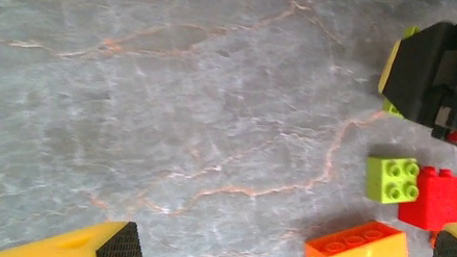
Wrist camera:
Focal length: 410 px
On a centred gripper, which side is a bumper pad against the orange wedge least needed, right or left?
left
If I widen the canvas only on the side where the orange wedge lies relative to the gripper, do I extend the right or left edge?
right
